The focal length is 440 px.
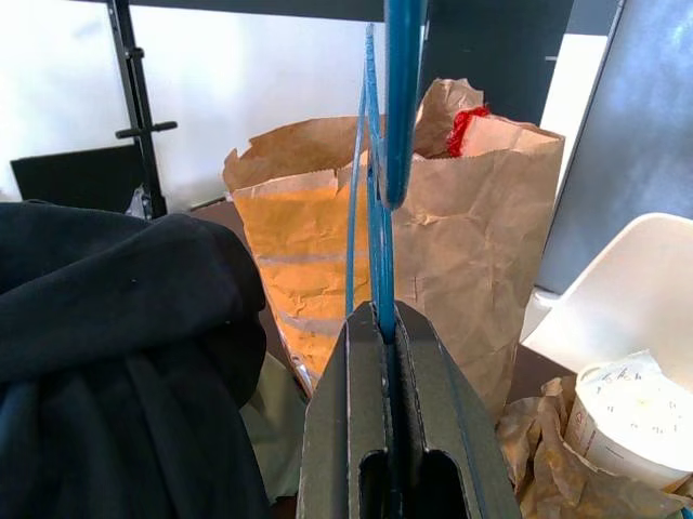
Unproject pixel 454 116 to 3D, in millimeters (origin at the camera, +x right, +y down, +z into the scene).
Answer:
(82, -104, 331)

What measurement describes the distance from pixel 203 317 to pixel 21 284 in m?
0.114

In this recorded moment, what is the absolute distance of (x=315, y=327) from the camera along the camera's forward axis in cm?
23.4

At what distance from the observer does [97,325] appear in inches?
10.61

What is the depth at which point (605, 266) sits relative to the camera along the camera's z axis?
0.865 metres

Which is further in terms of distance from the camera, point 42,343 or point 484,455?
point 42,343

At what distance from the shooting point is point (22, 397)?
0.719ft

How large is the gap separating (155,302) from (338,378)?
0.815 ft

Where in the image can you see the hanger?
(389, 141)

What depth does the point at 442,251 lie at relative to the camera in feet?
0.755

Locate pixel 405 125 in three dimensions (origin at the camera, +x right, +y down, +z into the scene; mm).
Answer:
(10, -21, 72)

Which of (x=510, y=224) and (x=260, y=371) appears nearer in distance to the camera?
(x=510, y=224)

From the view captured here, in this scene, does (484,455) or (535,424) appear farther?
(535,424)

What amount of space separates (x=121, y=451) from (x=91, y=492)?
0.023 meters

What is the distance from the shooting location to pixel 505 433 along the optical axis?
1.069 ft

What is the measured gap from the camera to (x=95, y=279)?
0.276 meters

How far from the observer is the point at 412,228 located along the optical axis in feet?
0.720
